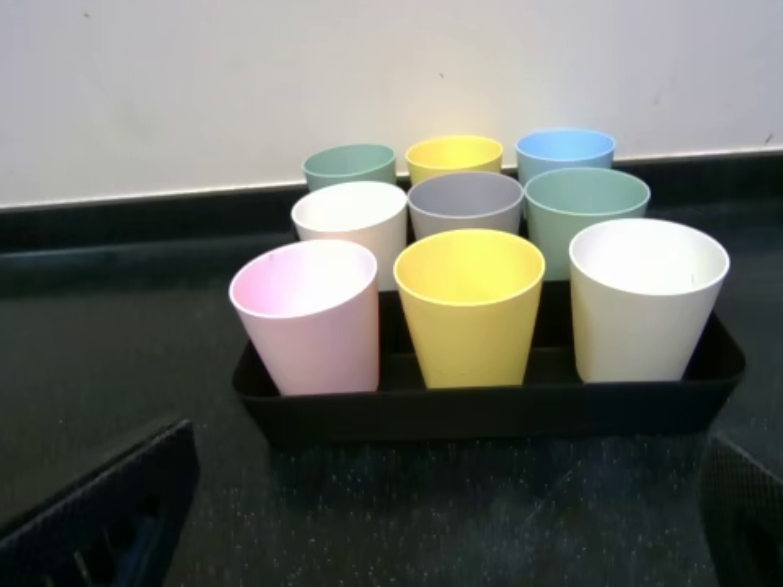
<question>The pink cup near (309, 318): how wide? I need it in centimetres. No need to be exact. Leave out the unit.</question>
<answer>7</answer>
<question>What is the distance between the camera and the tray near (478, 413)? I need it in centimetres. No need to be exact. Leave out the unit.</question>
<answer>27</answer>
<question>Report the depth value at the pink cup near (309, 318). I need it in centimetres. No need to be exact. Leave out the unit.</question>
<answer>24</answer>
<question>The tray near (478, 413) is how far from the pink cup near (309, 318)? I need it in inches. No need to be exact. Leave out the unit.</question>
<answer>4</answer>
